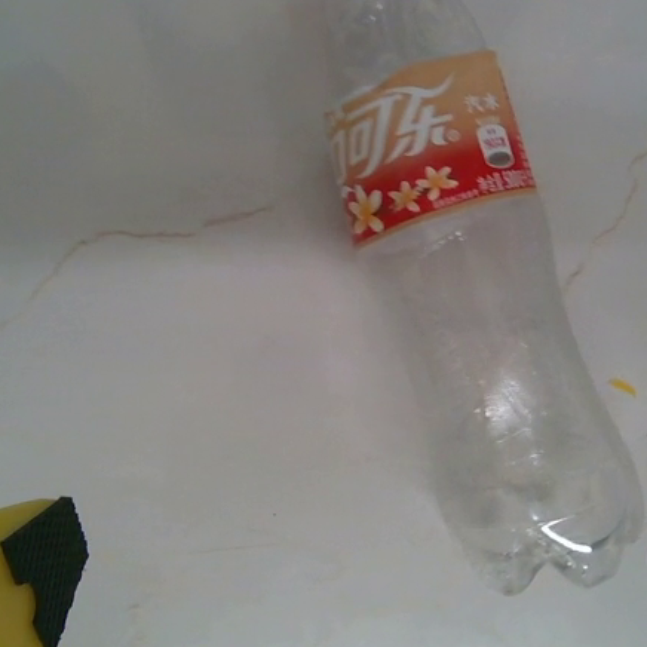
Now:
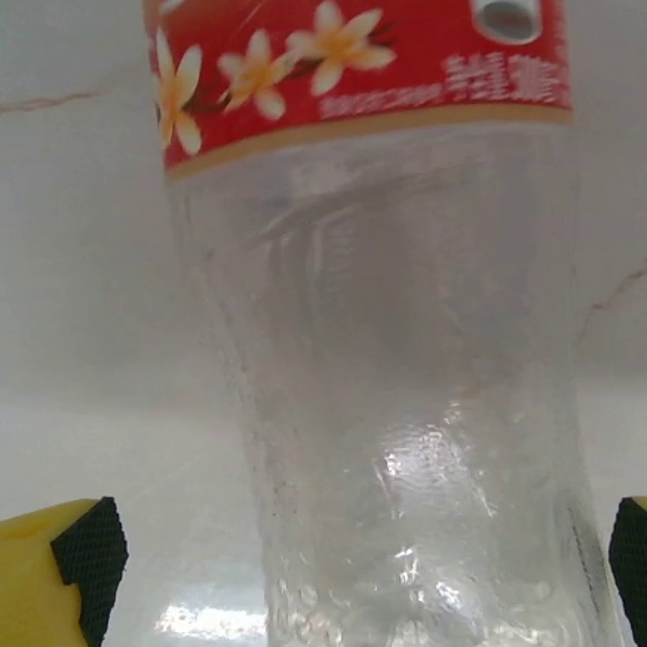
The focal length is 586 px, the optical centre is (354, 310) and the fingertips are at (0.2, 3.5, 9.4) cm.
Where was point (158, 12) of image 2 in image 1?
[355, 178]
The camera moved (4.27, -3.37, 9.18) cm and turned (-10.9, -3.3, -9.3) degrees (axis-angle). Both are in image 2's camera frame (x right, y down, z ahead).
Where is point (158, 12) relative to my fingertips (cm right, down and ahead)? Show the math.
Match in image 1: (355, 178)
Lens distortion: small
With the camera's turn undone = (355, 178) rotated by (10.9, 3.3, 9.3) degrees = (422, 59)
Parallax in x = 422 - 158 = 264 px
Pixels from centre = 422 - 354 = 68 px
Depth = (focal length * move right - pixels from centre * move ahead) / parallax = (586 * 4.27 - 68 * 9.18) / 264 = (2502.22 - 624.24) / 264 = 1877.98 / 264 = 7.1 cm
Right of the camera = (x - centre x) * depth / focal length = (158 - 354) * 7.1 / 586 = -2.4 cm
Down from the camera = (y - centre y) * depth / focal length = (12 - 310) * 7.1 / 586 = -3.6 cm
Offset = (right, down, depth) - fingertips = (-2.4, -3.6, 7.1) - (0.2, 3.5, 9.4) = (-2.6, -7.1, -2.3) cm
Between the fingers? no
